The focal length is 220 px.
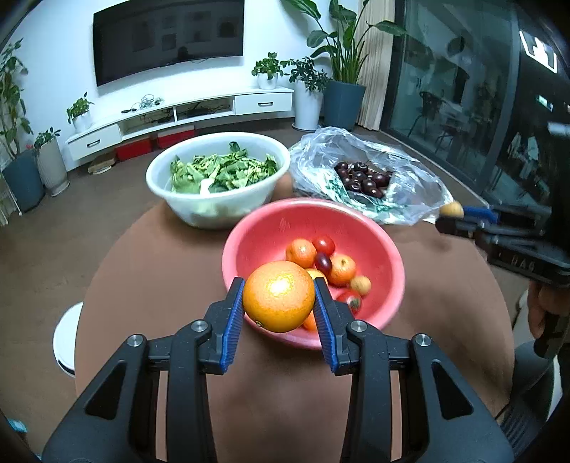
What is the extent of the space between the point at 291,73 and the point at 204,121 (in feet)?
3.08

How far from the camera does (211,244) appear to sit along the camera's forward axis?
31.1 centimetres

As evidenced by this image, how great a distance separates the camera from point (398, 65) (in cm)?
179.3

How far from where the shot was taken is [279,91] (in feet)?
5.44

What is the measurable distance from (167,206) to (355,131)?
2.30 meters

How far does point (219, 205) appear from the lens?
272 millimetres

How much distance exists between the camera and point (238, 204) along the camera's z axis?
28.3cm

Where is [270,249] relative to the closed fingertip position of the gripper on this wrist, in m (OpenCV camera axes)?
(-0.010, -0.008, 0.150)

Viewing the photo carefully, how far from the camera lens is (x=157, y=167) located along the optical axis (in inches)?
12.49

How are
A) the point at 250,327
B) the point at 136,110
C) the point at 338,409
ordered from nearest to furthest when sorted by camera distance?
the point at 338,409 < the point at 250,327 < the point at 136,110

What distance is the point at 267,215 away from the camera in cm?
27.8

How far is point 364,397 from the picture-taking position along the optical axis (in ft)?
0.14

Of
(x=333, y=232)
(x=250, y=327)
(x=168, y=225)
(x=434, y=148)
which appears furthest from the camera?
(x=434, y=148)

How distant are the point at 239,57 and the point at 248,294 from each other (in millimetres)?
2211

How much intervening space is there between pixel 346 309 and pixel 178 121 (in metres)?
1.93

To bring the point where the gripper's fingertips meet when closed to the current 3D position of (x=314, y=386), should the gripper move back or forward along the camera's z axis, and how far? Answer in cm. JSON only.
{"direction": "forward", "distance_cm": 4.6}

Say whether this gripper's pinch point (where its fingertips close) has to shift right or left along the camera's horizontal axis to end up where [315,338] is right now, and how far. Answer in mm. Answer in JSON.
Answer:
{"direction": "right", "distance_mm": 31}

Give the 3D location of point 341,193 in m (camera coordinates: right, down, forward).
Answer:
(0.093, -0.052, 0.313)

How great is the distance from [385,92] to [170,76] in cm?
228.9

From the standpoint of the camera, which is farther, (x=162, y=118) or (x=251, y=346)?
(x=162, y=118)

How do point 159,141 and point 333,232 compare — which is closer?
point 333,232

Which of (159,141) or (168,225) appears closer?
(168,225)

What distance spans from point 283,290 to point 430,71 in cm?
315.9

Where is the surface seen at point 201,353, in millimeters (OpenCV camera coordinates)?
(-27, 43, 65)

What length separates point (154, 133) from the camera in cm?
159.1

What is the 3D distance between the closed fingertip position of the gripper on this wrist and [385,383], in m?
0.09

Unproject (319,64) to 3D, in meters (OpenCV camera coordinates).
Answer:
(0.430, -1.714, 1.796)
